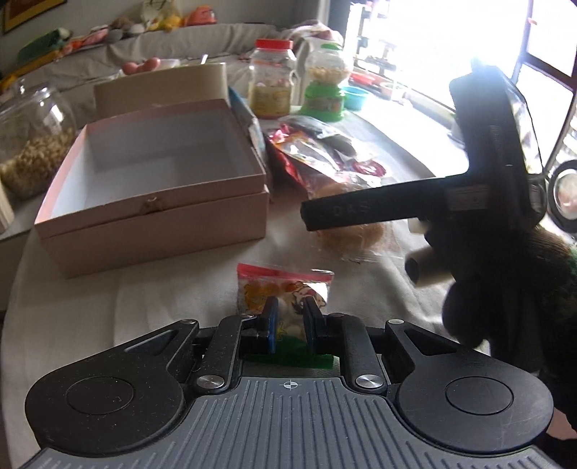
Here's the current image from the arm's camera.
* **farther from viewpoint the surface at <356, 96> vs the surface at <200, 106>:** The surface at <356, 96>
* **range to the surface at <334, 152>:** 34.3 cm
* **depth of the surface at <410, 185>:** 13.1 cm
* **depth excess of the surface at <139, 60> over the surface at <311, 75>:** 94.2 cm
